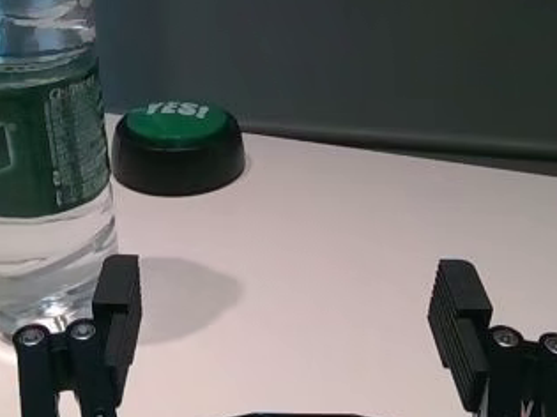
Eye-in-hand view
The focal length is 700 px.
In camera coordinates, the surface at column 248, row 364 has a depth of 30 centimetres.
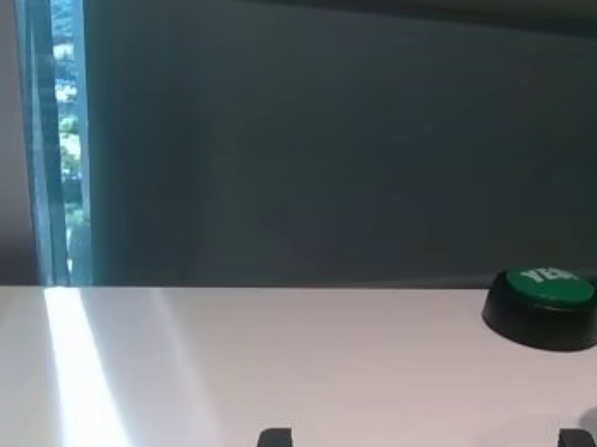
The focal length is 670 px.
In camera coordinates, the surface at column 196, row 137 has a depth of 96 centimetres.
